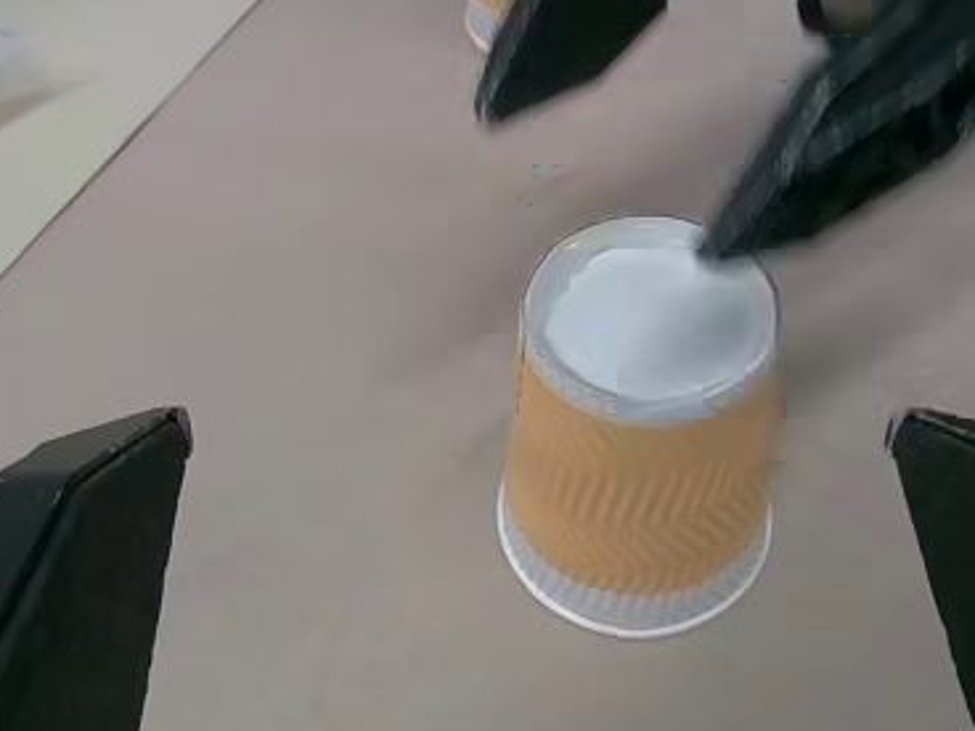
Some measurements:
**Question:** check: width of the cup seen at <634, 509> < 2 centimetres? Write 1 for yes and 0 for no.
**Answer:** 0

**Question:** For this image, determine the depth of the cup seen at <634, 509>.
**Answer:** Roughly 0.216 metres from the viewpoint.

